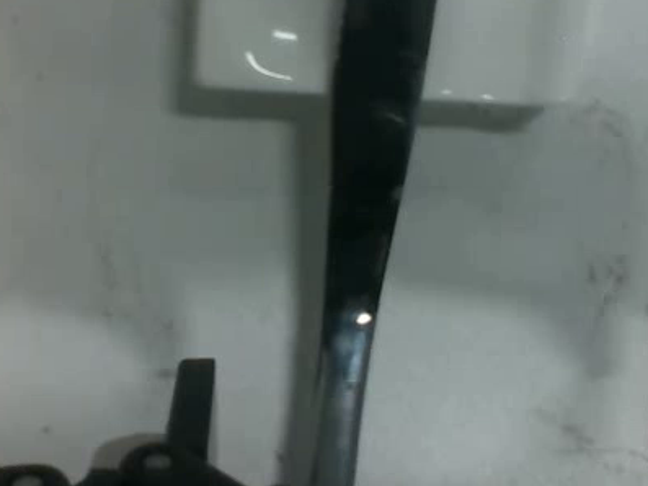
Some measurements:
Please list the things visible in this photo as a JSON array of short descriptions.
["long dark shiny object", "white glossy object", "black gripper part", "pale scuffed surface"]
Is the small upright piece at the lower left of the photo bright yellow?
No, it is black.
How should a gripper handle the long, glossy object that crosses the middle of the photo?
It should be gripped firmly across its narrow width, as its smooth surface may be slippery.
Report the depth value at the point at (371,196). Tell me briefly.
Approximately 20.1 centimetres.
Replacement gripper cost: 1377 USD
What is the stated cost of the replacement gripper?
The stated cost of the replacement gripper is 1377 USD.
